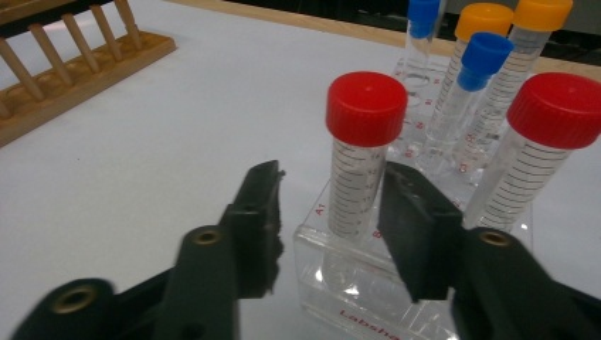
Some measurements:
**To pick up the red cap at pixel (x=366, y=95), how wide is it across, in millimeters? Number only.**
18

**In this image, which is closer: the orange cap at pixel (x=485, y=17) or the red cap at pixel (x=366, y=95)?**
red cap

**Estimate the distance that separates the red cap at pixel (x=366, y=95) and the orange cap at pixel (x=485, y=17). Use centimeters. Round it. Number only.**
10

